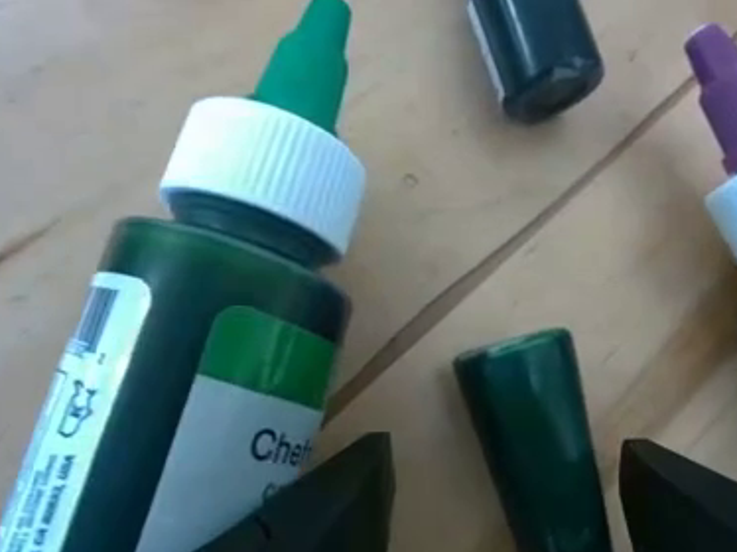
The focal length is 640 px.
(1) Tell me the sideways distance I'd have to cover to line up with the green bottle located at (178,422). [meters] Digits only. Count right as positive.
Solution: -0.039
